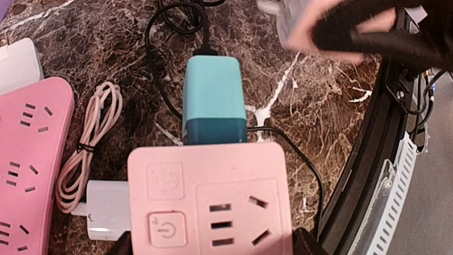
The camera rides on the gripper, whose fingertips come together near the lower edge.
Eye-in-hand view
* **the teal plug from gripper fingertips:** 6.1 centimeters
* **the pink power strip located at (211, 205) relative to gripper:** 0.3 centimeters left, 2.3 centimeters up, 0.1 centimeters forward
